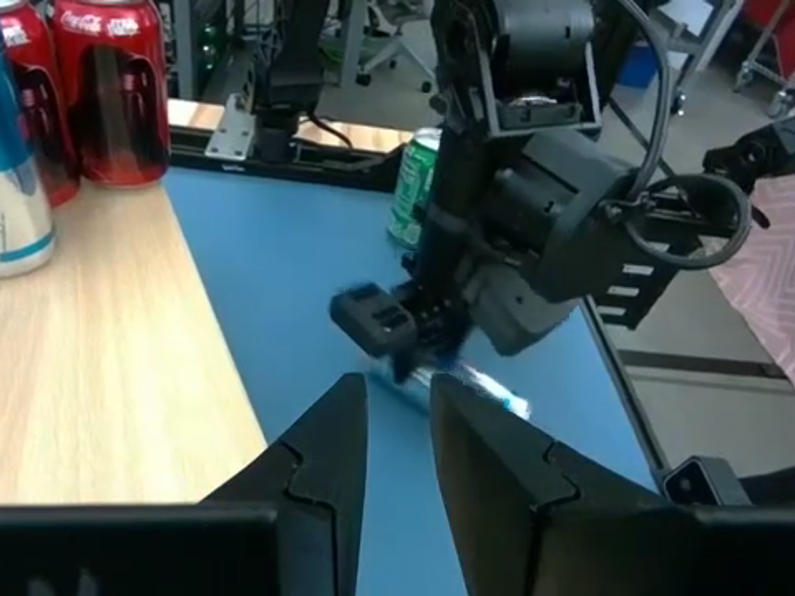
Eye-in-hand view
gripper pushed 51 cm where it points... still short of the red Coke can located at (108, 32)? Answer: no
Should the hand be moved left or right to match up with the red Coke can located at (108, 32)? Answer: left
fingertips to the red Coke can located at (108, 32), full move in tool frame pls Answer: left by 14.4 cm, up by 9.6 cm and forward by 23.2 cm
